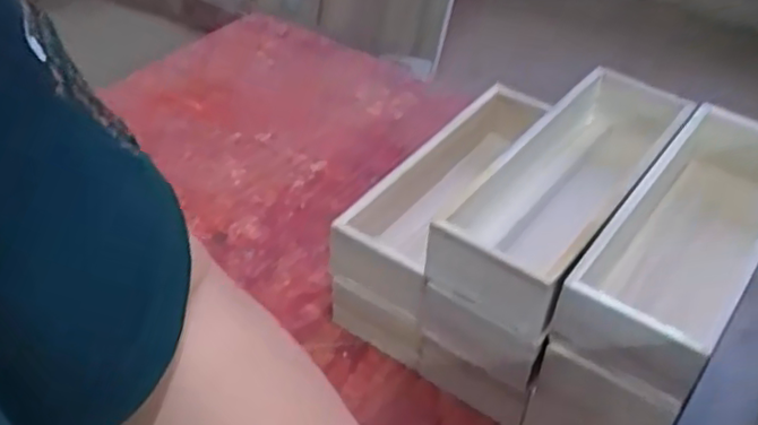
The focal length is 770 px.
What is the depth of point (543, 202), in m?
0.628
